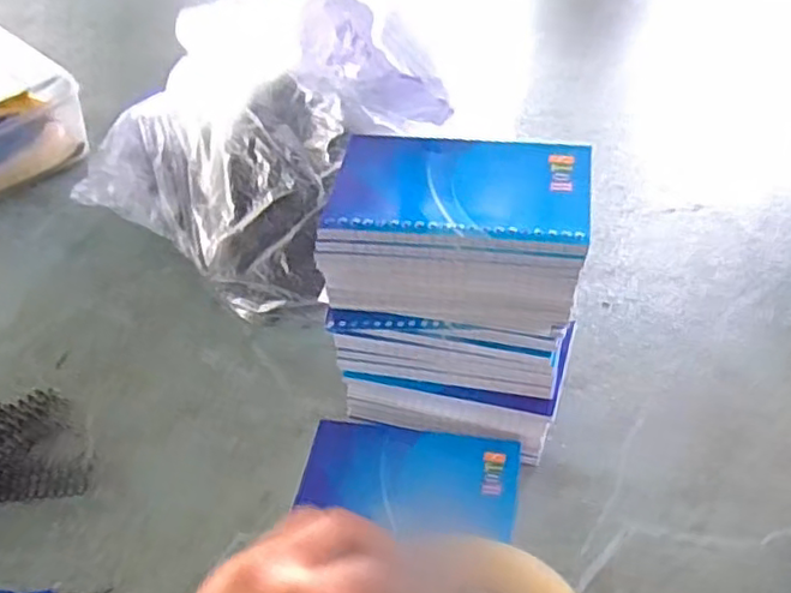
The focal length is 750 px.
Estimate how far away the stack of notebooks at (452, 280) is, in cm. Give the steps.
Opposite edges: (527, 142), (529, 465)
True size ≈ 19.4 cm
Apparent size = √((529 − 527)² + (465 − 142)²) = 323 px
Distance = focal length × true size ÷ apparent size = 750 × 19.4 ÷ 323 = 45.0 cm
